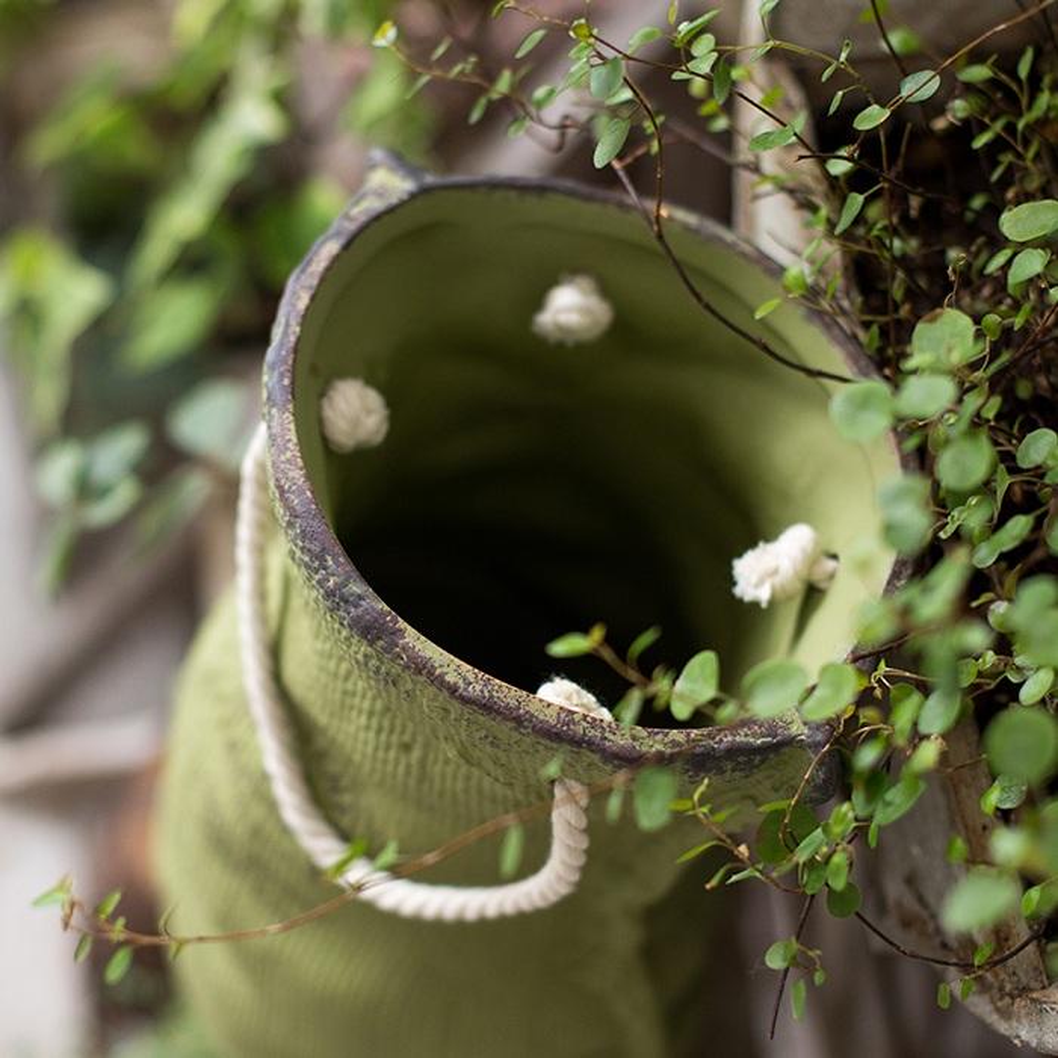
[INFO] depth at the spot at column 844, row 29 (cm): 56.8
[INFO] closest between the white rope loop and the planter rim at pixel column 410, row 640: planter rim
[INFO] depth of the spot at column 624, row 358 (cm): 60.7
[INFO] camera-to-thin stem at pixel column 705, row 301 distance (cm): 54.6
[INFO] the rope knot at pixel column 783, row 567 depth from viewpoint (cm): 54.8
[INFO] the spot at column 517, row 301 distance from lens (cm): 59.2
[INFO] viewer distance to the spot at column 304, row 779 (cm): 59.0
